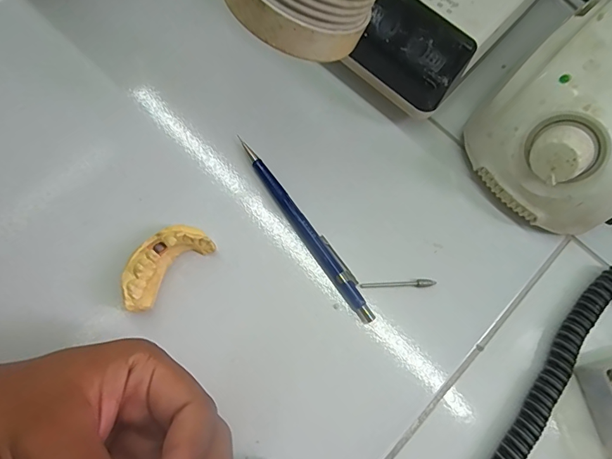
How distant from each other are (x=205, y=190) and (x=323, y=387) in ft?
0.462

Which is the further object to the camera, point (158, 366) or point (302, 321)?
point (302, 321)

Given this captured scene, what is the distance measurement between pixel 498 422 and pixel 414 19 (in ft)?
0.754

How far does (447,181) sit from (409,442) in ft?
0.526

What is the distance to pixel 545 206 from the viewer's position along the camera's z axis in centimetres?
23.9

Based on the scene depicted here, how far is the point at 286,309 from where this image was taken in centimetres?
24.5

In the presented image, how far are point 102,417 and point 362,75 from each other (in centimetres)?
23.3

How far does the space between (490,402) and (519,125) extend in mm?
158

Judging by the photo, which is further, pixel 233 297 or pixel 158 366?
pixel 233 297

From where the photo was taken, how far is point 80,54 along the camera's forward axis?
0.351m

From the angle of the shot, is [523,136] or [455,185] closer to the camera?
[523,136]

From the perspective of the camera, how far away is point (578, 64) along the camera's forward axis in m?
0.213

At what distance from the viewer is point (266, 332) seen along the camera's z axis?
0.241 metres

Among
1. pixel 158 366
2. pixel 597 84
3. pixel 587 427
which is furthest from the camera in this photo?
pixel 587 427

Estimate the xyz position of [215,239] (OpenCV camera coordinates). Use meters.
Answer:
(-0.057, 0.006, 0.254)

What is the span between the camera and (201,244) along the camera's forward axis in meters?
0.242

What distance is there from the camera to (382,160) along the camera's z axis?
0.284 metres

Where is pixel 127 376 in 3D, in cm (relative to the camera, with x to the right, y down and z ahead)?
(-7.5, 6.1, 17.0)

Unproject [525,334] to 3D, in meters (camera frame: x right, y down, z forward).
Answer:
(0.131, 0.063, 0.244)

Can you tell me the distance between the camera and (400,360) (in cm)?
23.8

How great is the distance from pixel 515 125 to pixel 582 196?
0.053 metres

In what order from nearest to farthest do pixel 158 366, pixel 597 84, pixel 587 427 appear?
pixel 158 366, pixel 597 84, pixel 587 427

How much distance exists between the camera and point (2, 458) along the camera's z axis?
5.52 inches
